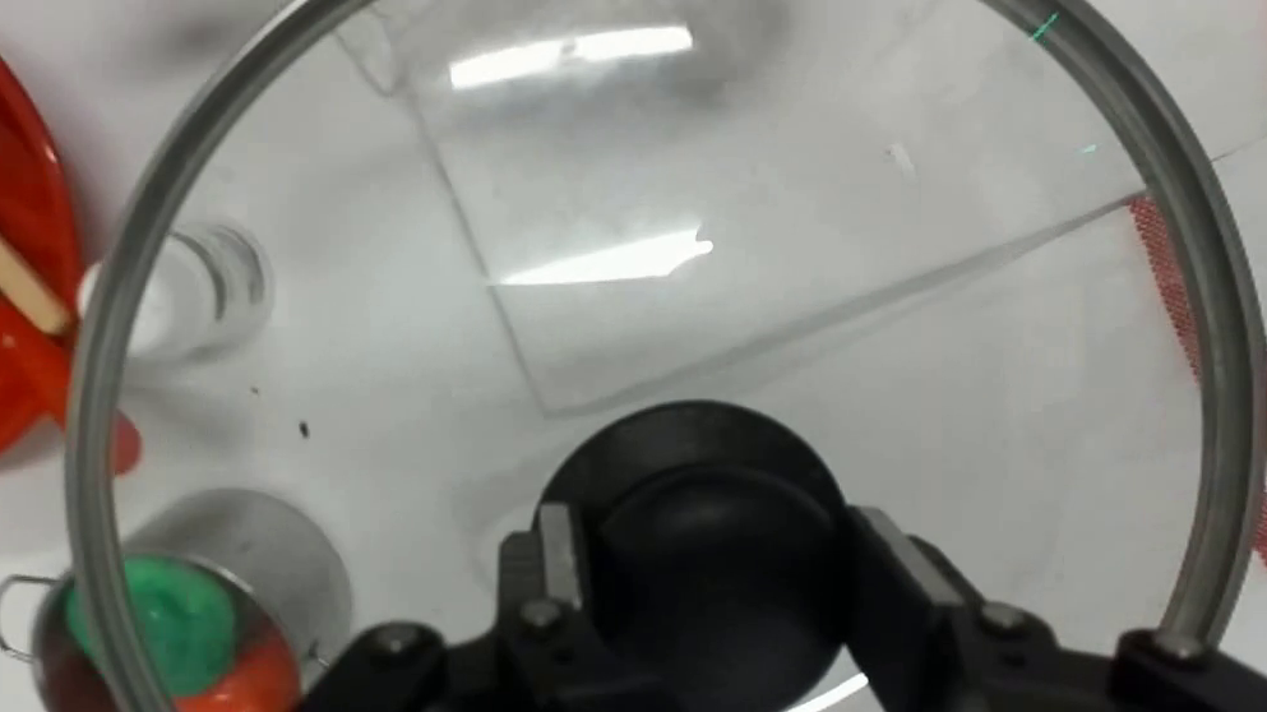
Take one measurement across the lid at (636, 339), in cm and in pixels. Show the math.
True size ≈ 24.5 cm
Edges: (70, 433), (1238, 241)
Apparent size = √((1238 − 70)² + (433 − 241)²) = 1184 px
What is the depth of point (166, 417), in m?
0.358
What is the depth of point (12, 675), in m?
0.403
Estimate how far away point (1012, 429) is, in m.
0.325
